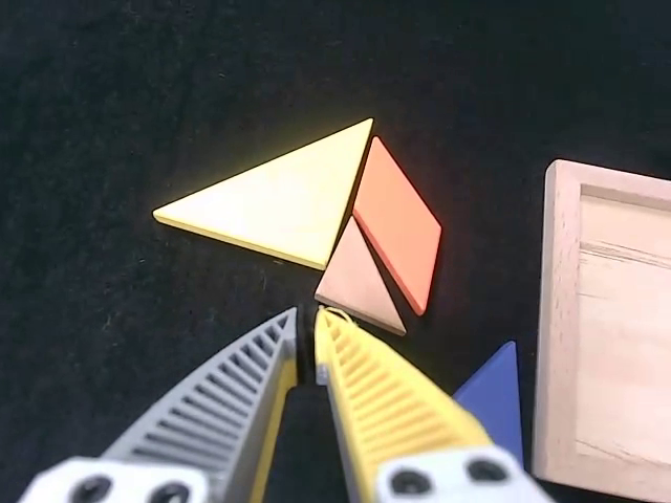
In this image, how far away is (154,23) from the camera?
0.22 meters

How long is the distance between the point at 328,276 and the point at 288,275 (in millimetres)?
16

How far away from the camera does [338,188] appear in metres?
0.19

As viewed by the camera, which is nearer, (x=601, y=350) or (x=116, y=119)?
(x=601, y=350)

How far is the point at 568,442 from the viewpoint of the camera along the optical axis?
157 millimetres

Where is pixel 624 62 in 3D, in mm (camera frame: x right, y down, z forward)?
(142, -87, 226)

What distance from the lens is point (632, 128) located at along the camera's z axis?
0.696 ft

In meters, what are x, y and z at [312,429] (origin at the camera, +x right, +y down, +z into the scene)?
(-0.004, 0.062, 0.161)

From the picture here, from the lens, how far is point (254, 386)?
0.325ft

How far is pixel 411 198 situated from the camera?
18.7 centimetres

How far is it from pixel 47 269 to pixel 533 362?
17.9 cm

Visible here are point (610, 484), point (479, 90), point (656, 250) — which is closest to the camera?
point (610, 484)

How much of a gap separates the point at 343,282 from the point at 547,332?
0.244 feet

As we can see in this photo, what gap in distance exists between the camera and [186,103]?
0.677 ft

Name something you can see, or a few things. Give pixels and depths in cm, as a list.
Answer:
- small tan triangle (356, 286): 17.2 cm
- yellow triangle (278, 200): 18.8 cm
- orange parallelogram (398, 225): 18.2 cm

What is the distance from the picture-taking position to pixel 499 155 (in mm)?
204

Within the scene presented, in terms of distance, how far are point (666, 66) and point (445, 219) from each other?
0.14 metres

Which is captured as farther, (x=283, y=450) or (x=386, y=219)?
(x=386, y=219)
